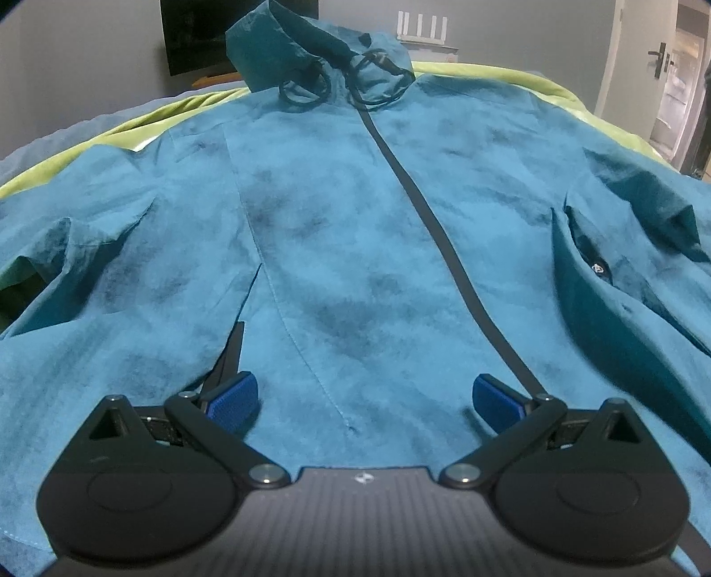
Input: Answer this for the image: the large teal jacket located at <347, 230> closer to the camera than the white stand located at <426, 39>? Yes or no?
Output: Yes.
Input: Which of these is closer to the viewer: the surface at <287, 163> or the hood located at <310, 48>?
Output: The surface at <287, 163>.
Input: what depth is the lime-green blanket located at <146, 127> at
Answer in cm.
Output: 41.7 centimetres.
